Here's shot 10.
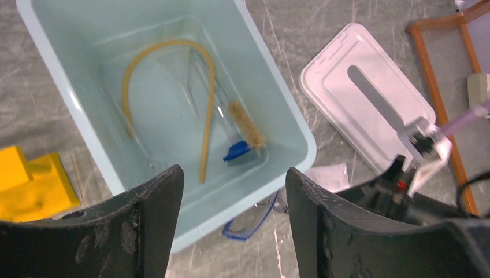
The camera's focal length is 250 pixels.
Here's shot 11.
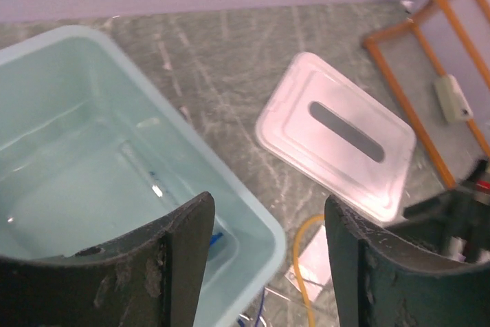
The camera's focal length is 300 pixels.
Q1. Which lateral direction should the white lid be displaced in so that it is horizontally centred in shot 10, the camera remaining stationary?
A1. left

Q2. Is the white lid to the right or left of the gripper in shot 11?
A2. right

